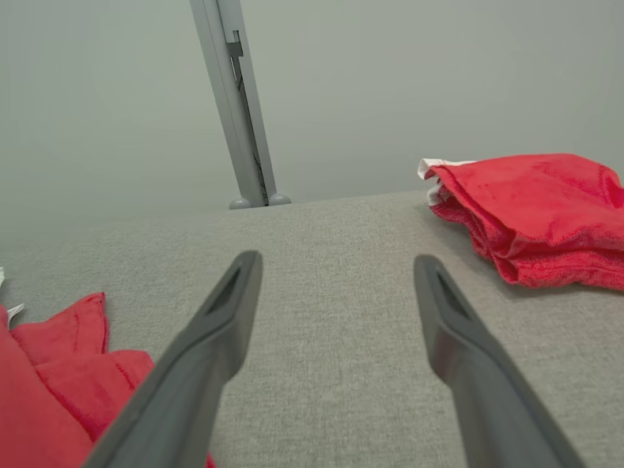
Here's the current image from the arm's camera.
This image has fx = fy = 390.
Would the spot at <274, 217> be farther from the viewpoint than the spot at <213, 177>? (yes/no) no
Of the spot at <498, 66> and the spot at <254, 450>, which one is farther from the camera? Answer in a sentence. That's the spot at <498, 66>.
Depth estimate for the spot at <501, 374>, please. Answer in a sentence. I'd estimate 2.7 inches.
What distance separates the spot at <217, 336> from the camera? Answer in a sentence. The spot at <217, 336> sits about 3.1 inches away.
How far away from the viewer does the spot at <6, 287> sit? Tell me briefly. Looks like 12.2 inches.
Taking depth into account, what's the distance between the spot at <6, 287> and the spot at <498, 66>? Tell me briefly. 24.9 inches or so.
